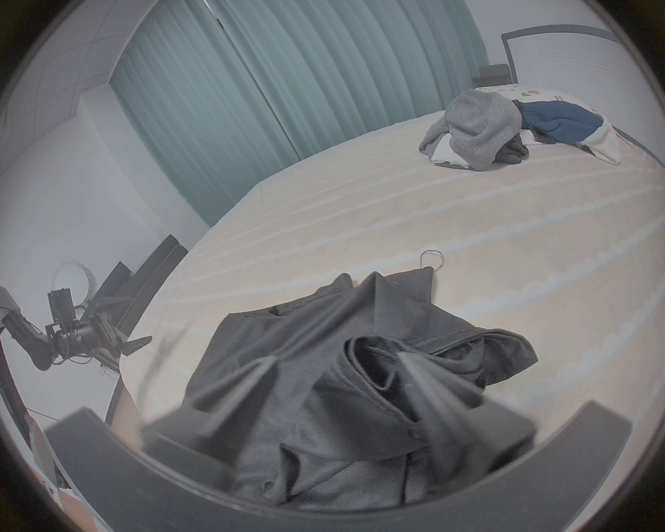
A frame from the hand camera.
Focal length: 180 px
Input: What is the distance between the camera and point (451, 352)? Use a full sentence.
Output: Point (451, 352) has a depth from the camera of 3.7 inches.
Input: Does the camera see point (193, 159) from a shorter distance than point (474, 328)? Reply YES or NO.
Output: NO
Input: nearer the camera? point (481, 261) or point (194, 169)
Use a full sentence.
Output: Of the two, point (481, 261) and point (194, 169), the one nearest the camera is point (481, 261).
